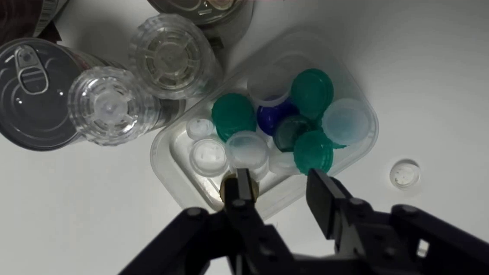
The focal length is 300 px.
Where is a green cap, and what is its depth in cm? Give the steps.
Pixel: (311, 85)
Endpoints: (297, 106), (328, 76)
Span in the image = √((328 − 297)² + (106 − 76)²) = 43 px
Actual span ≈ 3.9 cm
Depth = focal length × actual span / span in the image = 300 × 3.9 / 43 = 27.2 cm
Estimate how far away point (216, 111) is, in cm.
27.9
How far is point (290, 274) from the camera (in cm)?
8.0
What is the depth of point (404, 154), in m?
0.293
